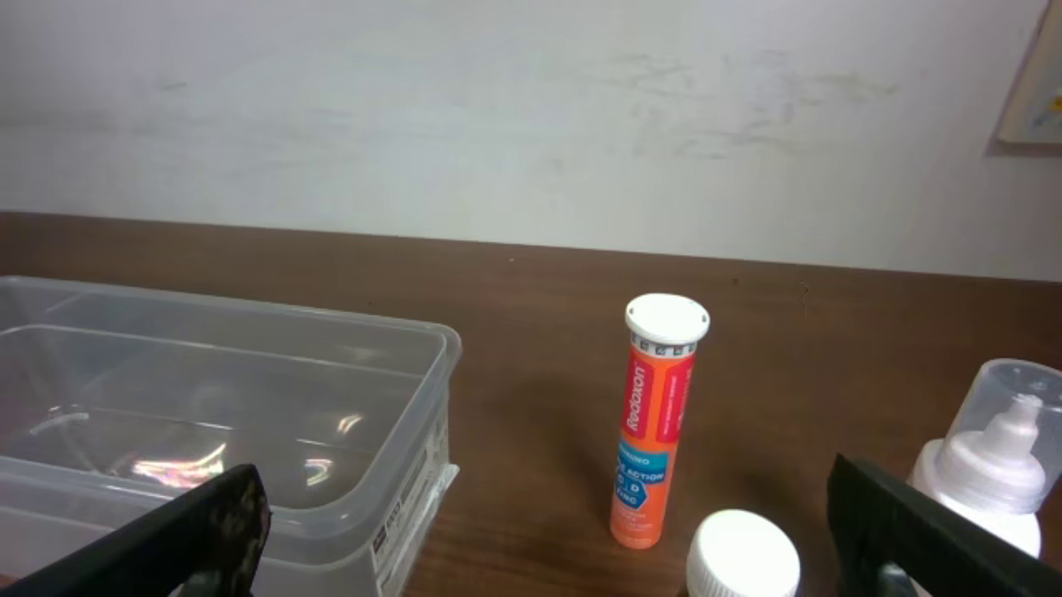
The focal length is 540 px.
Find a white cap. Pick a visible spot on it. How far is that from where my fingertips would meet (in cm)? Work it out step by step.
Where the fingertips would meet: at (525, 494), depth ≈ 9.5 cm
White cap: at (742, 564), depth ≈ 14.8 cm
Ahead = object depth − fingertip depth = 14.8 − 9.5 = 5.3 cm
Right of the fingertips ≈ 6.0 cm
Down from the fingertips ≈ 4.0 cm
Straight-line distance = √(ahead² + right² + down²) = √(5.3² + 6.0² + 4.0²) = 8.9 cm
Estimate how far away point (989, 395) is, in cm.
18.2
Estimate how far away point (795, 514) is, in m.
0.296
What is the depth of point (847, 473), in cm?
8.3
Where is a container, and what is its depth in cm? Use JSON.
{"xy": [669, 322], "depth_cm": 21.9}
